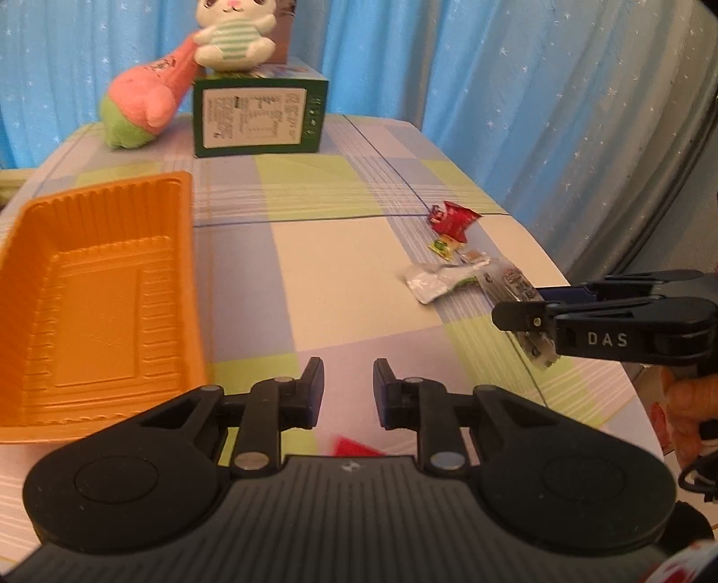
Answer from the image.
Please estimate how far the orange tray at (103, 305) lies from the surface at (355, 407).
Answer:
24.8cm
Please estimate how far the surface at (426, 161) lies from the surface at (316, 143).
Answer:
21.2cm
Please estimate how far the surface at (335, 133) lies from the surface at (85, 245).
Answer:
47.8cm
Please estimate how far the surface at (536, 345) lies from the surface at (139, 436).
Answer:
21.9cm
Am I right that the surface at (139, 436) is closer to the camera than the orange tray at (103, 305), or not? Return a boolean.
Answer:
true
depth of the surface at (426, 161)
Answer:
58.8cm from the camera.
